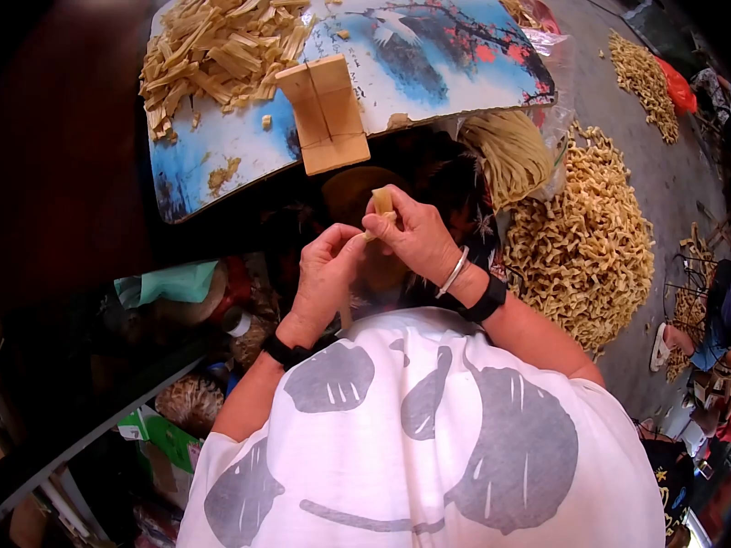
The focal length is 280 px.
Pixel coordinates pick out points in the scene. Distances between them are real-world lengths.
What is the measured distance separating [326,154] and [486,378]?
0.886 feet

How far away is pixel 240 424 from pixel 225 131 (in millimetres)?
364

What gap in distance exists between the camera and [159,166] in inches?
12.15

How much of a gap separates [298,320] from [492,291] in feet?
0.699

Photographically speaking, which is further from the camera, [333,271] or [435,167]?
[435,167]

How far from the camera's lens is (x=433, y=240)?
29.0 cm

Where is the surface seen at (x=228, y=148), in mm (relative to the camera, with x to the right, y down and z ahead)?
(-173, -165, 305)

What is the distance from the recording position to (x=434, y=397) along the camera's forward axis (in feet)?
0.703

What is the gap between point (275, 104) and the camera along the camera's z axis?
0.294 metres

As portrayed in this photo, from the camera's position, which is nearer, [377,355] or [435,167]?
[377,355]

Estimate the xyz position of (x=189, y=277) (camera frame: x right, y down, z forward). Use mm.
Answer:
(-418, 0, 579)

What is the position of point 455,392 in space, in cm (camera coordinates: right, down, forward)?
(6.8, 8.8, 19.1)

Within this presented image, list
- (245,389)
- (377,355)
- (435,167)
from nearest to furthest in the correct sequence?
(377,355), (245,389), (435,167)

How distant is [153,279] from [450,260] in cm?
59.7

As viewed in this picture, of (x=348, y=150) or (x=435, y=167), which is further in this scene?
(x=435, y=167)

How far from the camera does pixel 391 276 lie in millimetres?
628

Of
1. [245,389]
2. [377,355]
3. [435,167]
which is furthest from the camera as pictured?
[435,167]

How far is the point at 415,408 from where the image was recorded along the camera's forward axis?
21.1 cm

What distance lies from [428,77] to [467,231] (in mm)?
236

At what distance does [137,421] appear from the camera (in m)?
0.550

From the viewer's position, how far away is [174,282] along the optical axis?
566mm

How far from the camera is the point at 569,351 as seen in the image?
25.2 cm

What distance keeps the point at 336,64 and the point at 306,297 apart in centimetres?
25.6
